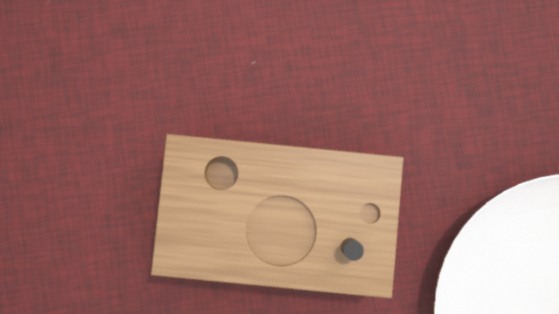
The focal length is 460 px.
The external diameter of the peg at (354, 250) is 10mm.
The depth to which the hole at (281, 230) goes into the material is 3mm.
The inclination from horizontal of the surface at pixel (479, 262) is 0°.
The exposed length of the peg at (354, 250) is 12mm.
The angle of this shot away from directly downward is 3°.
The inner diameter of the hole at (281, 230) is 38mm.
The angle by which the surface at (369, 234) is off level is 0°.
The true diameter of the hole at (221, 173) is 18mm.
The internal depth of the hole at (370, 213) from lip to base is 4mm.
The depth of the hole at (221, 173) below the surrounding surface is 11mm.
